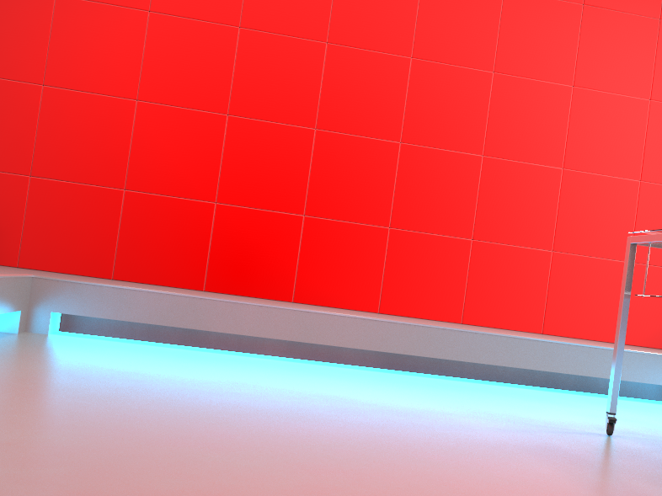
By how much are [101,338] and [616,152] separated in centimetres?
314

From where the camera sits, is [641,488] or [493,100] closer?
[641,488]

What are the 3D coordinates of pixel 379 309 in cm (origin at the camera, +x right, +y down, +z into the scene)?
(28, 36, 430)

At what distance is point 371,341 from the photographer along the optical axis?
11.4 feet

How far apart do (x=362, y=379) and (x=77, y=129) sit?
85.4 inches

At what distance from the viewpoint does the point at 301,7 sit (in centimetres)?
430

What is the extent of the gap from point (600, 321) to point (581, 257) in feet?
1.32

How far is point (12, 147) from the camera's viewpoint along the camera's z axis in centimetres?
409

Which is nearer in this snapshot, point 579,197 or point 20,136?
point 20,136

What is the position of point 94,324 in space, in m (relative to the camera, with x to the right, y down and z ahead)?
(-1.11, 0.36, 3.53)

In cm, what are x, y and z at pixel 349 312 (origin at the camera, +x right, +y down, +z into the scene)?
(10, 34, 395)

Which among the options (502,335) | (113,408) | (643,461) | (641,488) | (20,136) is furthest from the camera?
(20,136)

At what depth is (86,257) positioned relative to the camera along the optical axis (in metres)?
4.11

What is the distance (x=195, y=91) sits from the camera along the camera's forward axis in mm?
4212

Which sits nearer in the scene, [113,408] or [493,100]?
[113,408]

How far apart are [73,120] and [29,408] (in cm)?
269

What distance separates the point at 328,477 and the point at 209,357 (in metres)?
1.83

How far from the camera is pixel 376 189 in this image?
432cm

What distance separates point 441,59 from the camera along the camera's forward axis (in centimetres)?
439

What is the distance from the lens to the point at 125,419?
1772 mm

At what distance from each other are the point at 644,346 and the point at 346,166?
2115 millimetres

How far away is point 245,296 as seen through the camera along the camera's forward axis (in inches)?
166

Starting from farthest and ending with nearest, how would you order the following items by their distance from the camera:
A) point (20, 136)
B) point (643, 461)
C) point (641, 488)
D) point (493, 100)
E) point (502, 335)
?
point (493, 100), point (20, 136), point (502, 335), point (643, 461), point (641, 488)
